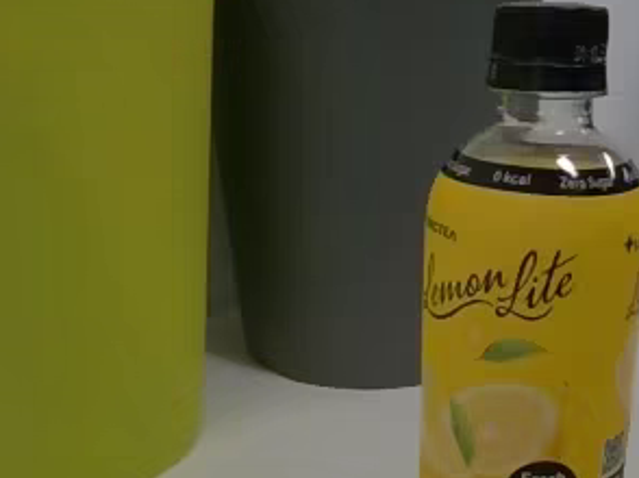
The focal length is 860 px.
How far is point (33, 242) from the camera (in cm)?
31.6
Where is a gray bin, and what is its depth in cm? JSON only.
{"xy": [361, 155], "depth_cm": 42.9}
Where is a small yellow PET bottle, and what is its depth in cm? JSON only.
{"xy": [529, 374], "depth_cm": 22.7}
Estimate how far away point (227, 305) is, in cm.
59.9
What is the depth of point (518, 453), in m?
0.236
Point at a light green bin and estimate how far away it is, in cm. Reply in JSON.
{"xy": [31, 207], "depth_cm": 31.0}
